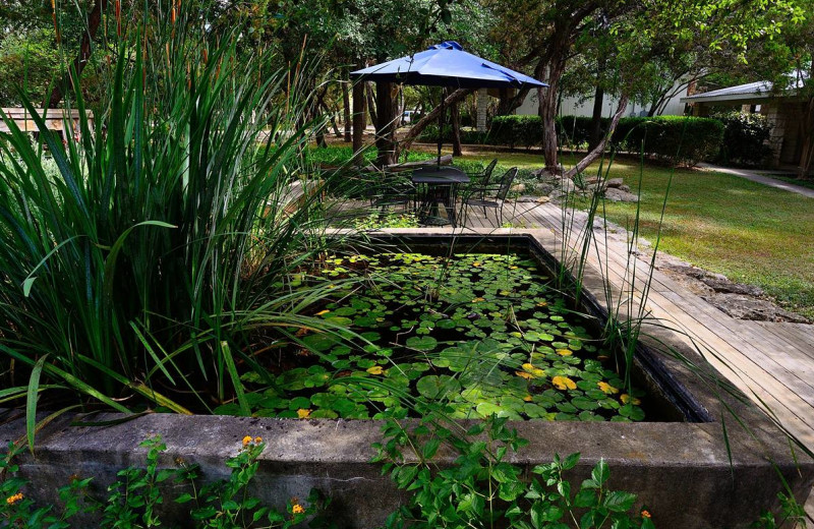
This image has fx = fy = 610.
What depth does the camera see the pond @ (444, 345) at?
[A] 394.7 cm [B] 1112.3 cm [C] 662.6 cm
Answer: [A] 394.7 cm
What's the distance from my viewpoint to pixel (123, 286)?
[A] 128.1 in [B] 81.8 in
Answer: [A] 128.1 in
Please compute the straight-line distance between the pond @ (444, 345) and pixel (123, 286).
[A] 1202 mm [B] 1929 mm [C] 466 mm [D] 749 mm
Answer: [B] 1929 mm
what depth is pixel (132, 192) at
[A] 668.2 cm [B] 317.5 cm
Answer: [B] 317.5 cm
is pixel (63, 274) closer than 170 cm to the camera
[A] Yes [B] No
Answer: [B] No
